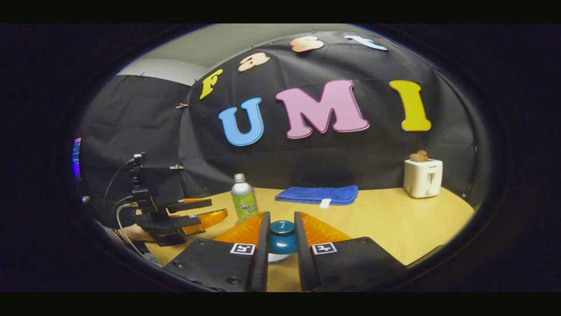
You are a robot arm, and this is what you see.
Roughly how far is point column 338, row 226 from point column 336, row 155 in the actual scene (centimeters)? 35.0 cm
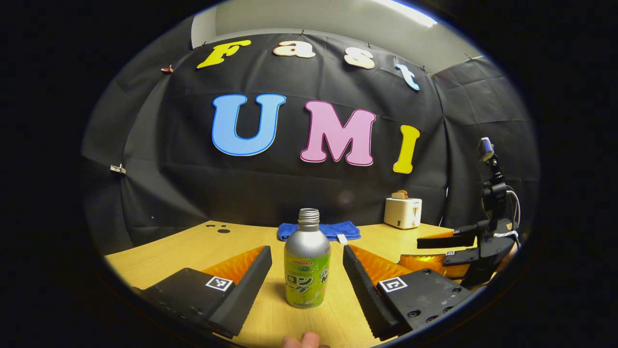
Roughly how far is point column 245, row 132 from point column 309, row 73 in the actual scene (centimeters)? 46.0 cm
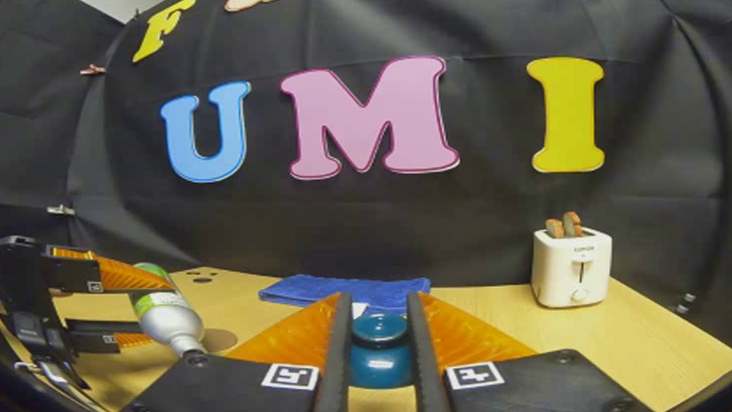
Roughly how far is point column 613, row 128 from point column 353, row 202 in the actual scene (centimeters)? 60.5 cm
